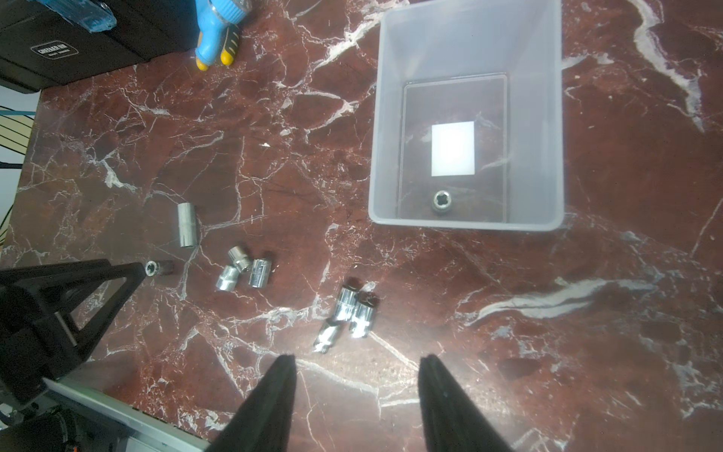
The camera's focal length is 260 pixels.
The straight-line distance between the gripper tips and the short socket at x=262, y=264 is 18.5 centimeters.
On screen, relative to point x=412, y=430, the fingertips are higher.
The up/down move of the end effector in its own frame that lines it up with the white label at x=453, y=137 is 5.0 centimeters up.
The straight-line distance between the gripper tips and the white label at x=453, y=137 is 20.1 centimeters.
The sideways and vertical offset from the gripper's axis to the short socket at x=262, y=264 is 9.4 centimeters left and 6.0 centimeters down.
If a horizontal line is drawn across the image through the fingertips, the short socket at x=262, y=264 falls above it.
